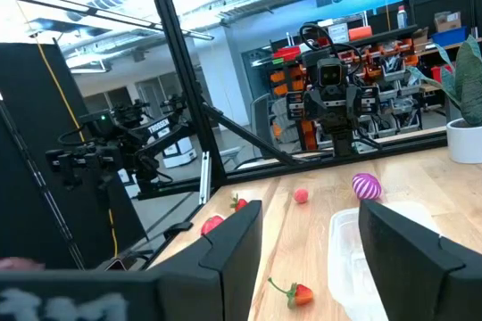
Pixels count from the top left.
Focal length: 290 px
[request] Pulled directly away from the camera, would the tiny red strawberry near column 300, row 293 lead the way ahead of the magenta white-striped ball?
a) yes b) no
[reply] b
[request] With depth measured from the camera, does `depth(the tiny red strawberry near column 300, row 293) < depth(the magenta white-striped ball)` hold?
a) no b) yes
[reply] b
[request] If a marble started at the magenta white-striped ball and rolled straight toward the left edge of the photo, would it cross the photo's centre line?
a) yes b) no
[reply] a
